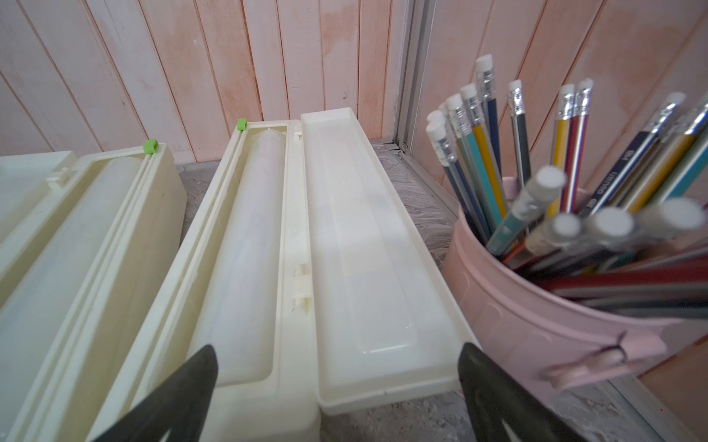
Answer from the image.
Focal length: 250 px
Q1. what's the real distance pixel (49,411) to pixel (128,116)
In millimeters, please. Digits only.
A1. 462

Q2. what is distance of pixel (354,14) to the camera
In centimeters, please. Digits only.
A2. 40.4

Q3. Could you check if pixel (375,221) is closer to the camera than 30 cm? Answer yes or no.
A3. Yes.

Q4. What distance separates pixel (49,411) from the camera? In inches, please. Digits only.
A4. 4.2

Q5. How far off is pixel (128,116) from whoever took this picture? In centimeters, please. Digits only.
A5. 42.4

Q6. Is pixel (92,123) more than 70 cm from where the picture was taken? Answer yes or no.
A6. No.

